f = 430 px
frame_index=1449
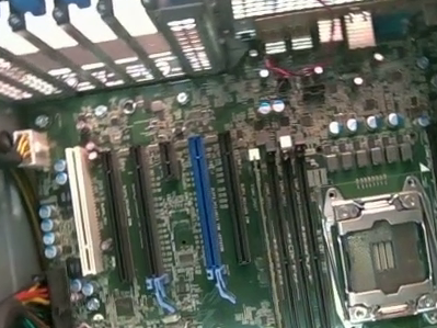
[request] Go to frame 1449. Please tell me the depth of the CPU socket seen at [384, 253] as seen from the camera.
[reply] 28.3 centimeters.
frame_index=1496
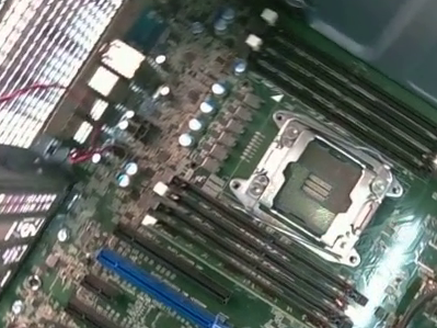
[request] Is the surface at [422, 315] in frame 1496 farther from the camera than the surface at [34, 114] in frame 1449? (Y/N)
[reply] N.
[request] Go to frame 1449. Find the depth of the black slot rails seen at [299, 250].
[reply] 28.9 centimeters.
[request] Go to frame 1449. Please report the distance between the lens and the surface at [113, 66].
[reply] 27.1 centimeters.
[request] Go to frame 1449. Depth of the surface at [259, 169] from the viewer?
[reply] 29.6 centimeters.
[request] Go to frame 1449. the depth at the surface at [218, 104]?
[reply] 30.7 centimeters.
